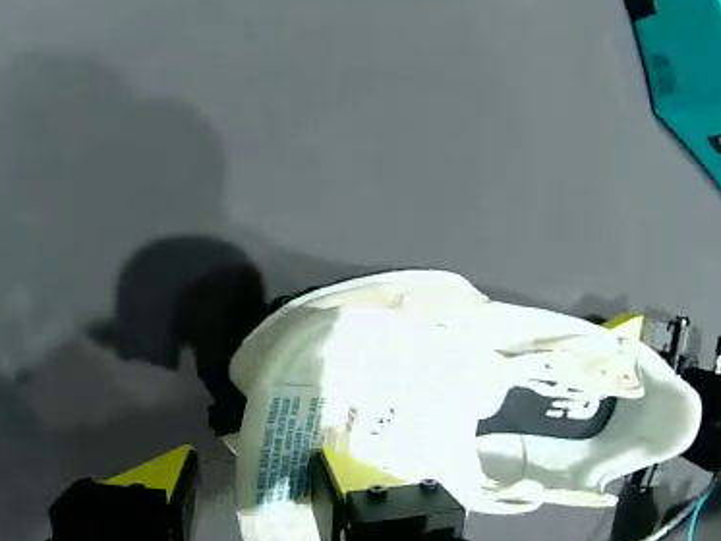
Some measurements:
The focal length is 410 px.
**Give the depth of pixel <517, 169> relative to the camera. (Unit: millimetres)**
254mm

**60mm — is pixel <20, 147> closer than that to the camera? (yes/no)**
No

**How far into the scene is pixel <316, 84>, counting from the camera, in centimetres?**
20.1cm

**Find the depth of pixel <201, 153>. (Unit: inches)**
7.1in

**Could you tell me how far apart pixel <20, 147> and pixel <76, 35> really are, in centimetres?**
6.8cm

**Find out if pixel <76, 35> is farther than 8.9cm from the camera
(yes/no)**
Yes

